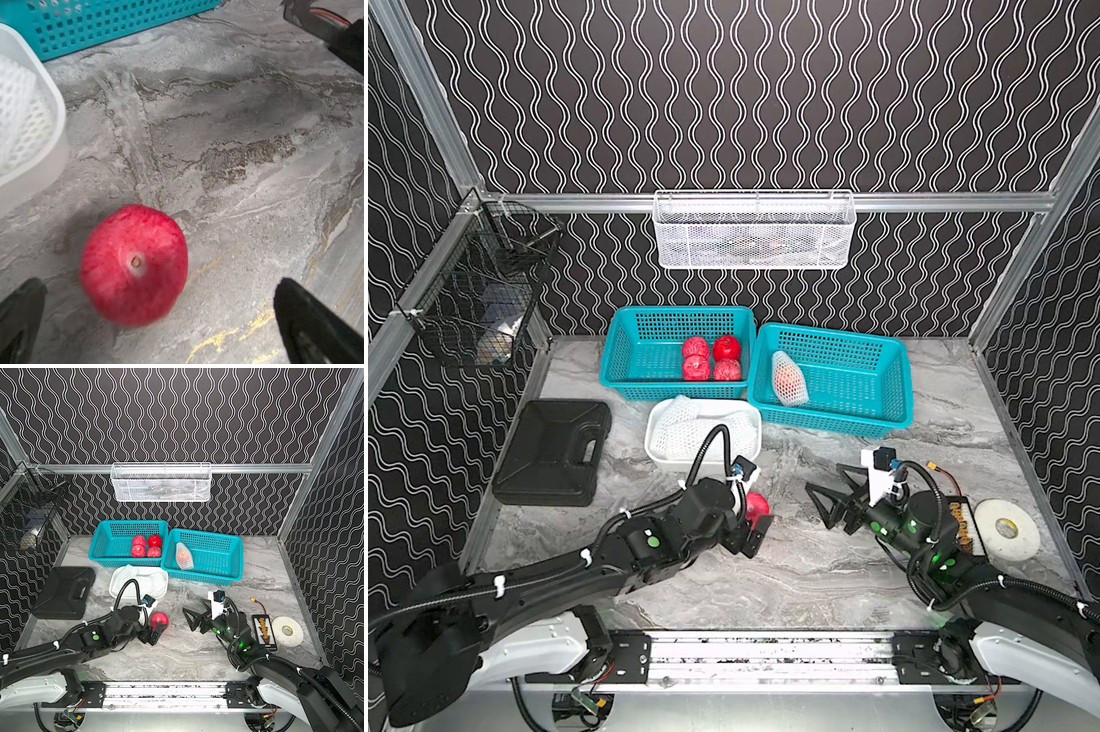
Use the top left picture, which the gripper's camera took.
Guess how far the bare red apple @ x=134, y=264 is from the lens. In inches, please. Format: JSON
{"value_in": 5.8}

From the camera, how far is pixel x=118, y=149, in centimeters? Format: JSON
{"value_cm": 24.3}

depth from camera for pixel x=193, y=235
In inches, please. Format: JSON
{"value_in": 9.0}

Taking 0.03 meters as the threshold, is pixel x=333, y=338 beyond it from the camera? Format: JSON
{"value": true}

